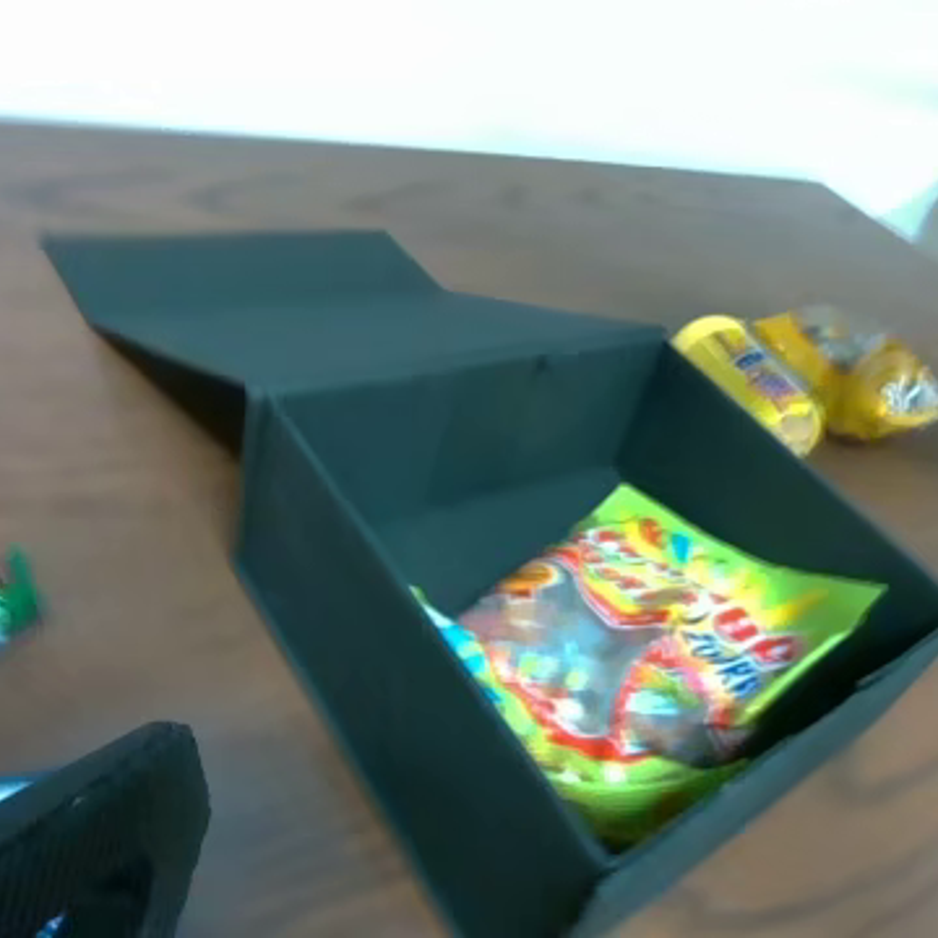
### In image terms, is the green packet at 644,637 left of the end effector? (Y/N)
N

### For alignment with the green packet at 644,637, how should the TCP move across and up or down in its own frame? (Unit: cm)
2.2 to the right and 12.3 down

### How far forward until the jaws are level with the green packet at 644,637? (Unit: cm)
18.7

